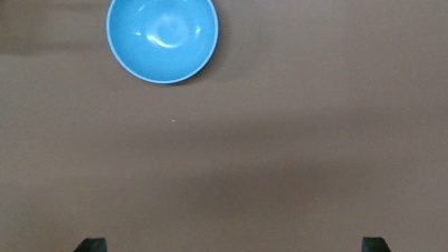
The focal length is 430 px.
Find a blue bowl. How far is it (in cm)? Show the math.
Location: (161, 21)
Edges: (107, 27), (218, 27)
Size in pixels = 218 - 107 = 111 px
True size: about 13.5 cm
Depth = focal length * true size / size in pixels = 430 * 13.5 / 111 = 52.3 cm
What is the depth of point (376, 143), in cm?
58.3
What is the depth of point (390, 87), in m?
0.574
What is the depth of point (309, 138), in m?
0.583
